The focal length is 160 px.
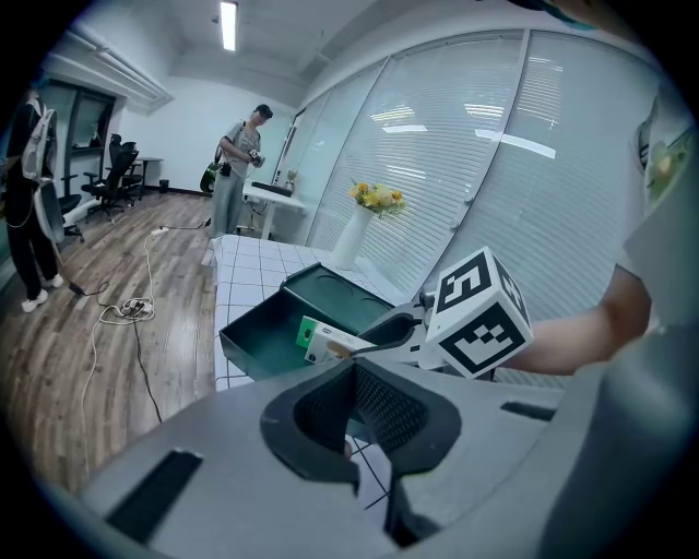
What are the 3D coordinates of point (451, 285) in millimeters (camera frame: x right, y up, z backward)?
(91, -7, -137)

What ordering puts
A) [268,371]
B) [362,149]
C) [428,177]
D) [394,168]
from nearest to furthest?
[268,371], [428,177], [394,168], [362,149]

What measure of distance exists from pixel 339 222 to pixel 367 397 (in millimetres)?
1126

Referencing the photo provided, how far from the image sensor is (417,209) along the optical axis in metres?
0.651

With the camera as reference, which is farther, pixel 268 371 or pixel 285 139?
pixel 285 139

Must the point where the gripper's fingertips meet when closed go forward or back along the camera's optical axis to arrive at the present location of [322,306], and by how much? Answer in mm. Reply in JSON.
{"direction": "forward", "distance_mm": 167}

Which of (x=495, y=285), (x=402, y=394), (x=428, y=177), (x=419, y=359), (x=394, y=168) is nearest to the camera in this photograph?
(x=402, y=394)

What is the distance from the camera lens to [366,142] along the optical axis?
0.918m

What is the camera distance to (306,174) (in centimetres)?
166.3

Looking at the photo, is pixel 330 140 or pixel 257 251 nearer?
pixel 257 251

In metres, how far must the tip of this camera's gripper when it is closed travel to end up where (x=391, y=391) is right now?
0.044

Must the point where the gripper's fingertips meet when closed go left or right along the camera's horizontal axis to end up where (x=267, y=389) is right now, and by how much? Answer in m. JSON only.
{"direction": "left", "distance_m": 0.046}

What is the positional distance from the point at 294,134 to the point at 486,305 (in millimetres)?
3780

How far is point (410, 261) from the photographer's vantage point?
2.225 feet

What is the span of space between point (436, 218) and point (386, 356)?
1.983 feet

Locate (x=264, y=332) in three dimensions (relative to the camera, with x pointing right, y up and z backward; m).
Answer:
(-0.145, -0.091, -0.250)

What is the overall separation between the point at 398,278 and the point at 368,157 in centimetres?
78.8

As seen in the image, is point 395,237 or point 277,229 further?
point 277,229

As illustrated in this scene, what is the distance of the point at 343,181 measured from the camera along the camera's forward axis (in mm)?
1092

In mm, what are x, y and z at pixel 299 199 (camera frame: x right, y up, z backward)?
(-597, 912, -1751)

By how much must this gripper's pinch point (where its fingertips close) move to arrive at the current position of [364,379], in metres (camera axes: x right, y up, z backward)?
(0.000, -0.008, 0.019)

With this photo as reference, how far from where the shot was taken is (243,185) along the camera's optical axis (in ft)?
5.167

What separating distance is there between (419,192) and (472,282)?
680 mm

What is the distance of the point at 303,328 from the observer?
23.3 centimetres

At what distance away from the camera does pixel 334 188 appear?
3.877ft

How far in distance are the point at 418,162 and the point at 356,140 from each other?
65.5 centimetres

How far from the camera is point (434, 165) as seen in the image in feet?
1.917
